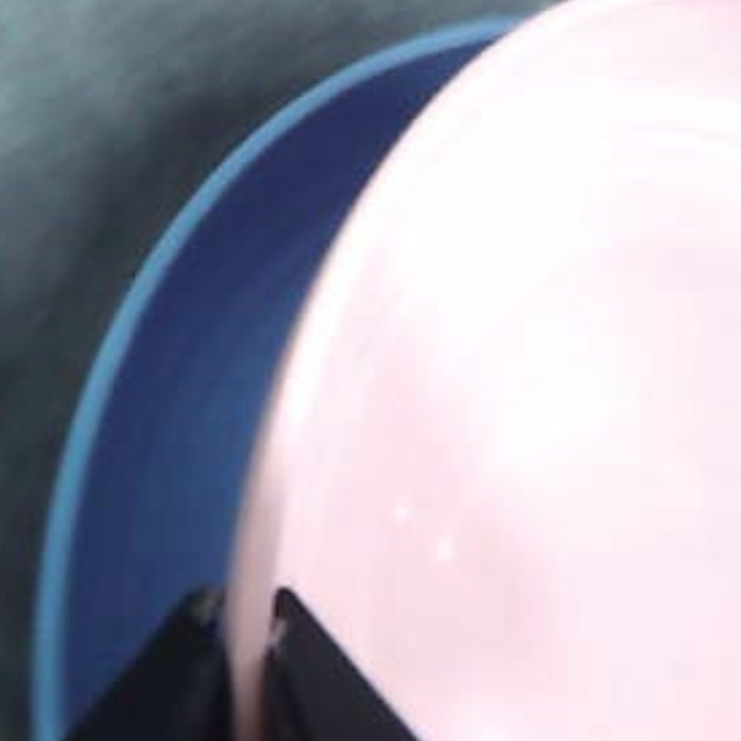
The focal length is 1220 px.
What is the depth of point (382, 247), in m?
0.132
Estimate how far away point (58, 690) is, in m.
0.162
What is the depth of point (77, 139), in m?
0.199
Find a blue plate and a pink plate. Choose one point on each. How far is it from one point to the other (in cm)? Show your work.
Blue plate: pixel (163, 428), depth ≈ 17.1 cm
Pink plate: pixel (674, 436), depth ≈ 16.0 cm
Gap across the image ≈ 6.7 cm
Depth gap = 17.1 - 16.0 = 1.1 cm
Distance = sqrt(gap across the image^2 + depth gap^2) = sqrt(6.7^2 + 1.1^2) = 6.8 cm
